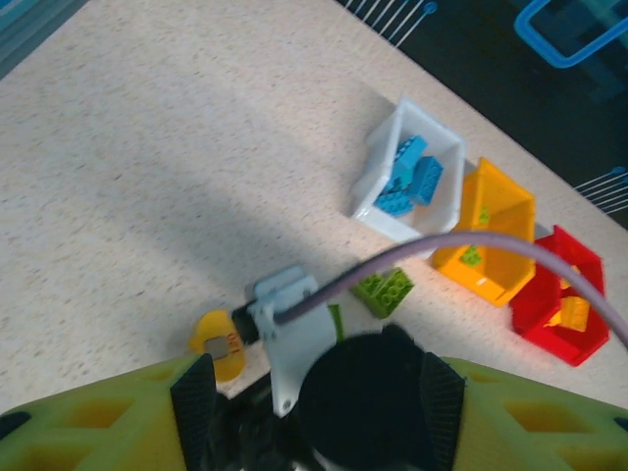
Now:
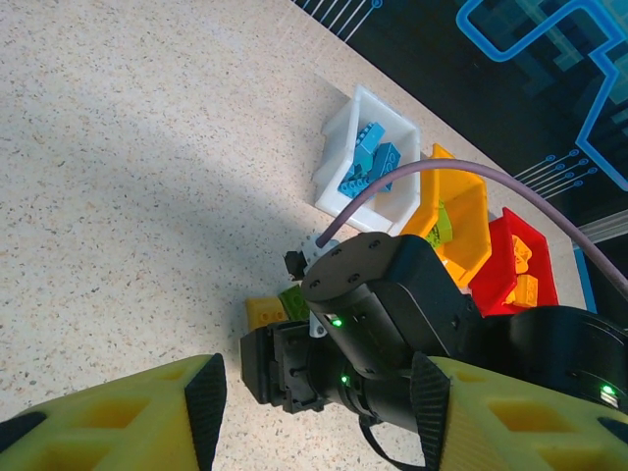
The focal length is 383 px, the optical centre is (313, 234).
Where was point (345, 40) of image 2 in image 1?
[397, 45]
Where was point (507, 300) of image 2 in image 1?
[551, 322]
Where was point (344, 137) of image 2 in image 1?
[383, 153]
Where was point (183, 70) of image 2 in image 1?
[231, 84]
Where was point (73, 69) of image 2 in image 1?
[132, 87]
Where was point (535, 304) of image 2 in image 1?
[583, 329]
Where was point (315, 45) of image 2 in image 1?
[364, 52]
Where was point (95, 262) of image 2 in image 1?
[142, 268]
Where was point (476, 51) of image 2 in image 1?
[536, 57]
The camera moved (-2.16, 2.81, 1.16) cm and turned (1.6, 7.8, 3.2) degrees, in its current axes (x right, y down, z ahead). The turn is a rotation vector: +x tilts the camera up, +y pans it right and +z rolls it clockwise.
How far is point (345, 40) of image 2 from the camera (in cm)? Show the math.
In image 1: (397, 45)
Lens distortion: small
Corrected for the turn = (397, 45) rotated by (-1.6, -7.8, -3.2) degrees = (333, 59)
Parallax in y = 59 - 40 = 19 px
Pixels from centre = 59 - 234 = -175 px
Depth = (focal length * move down - pixels from centre * move ahead) / parallax = (383 * 2.81 - (-175) * 1.16) / 19 = (1076.23 - (-203)) / 19 = 1279.23 / 19 = 67.3 cm
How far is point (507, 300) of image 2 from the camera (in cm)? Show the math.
In image 1: (551, 322)
Lens distortion: small
Corrected for the turn = (551, 322) rotated by (-1.6, -7.8, -3.2) degrees = (490, 315)
Parallax in x = 490 - 507 = -17 px
Pixels from centre = 490 - 313 = 177 px
Depth = (focal length * move right - pixels from centre * move ahead) / parallax = (383 * (-2.16) - 177 * 1.16) / (-17) = (-827.28 - 205.32) / (-17) = -1032.6 / (-17) = 60.7 cm
